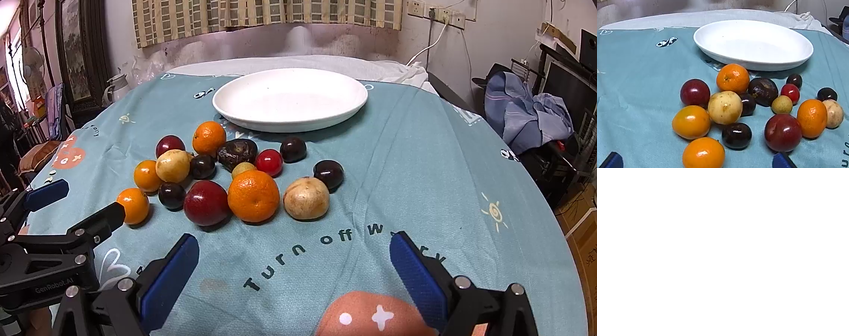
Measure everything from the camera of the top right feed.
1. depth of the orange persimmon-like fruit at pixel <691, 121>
Estimated at 18.8 centimetres.
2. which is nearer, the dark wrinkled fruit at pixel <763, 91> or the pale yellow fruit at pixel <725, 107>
That's the pale yellow fruit.
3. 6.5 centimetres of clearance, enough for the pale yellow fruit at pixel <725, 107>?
Yes.
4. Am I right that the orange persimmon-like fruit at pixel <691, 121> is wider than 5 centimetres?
No.
